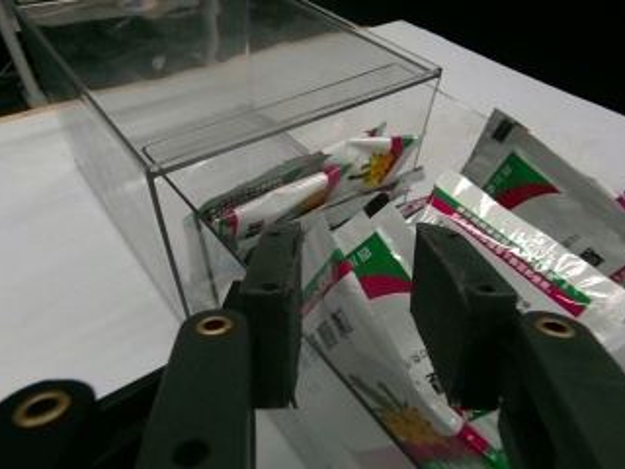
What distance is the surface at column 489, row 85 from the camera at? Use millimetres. 464 millimetres
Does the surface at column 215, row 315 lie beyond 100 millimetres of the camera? no
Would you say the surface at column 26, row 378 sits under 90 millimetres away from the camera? no
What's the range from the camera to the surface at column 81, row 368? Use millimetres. 209 millimetres
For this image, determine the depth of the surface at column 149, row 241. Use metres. 0.196 metres
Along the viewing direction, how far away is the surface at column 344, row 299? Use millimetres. 107 millimetres
